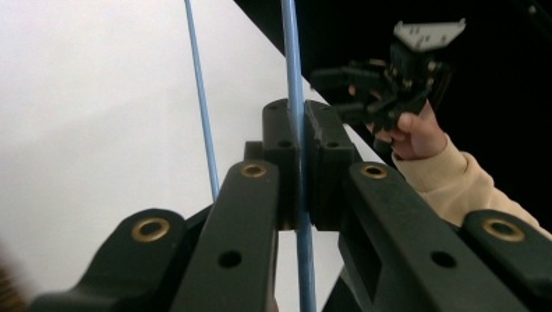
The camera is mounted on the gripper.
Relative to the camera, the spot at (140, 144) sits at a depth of 0.322m.
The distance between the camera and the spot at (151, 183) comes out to 0.305m.
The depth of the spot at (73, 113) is 0.298m.
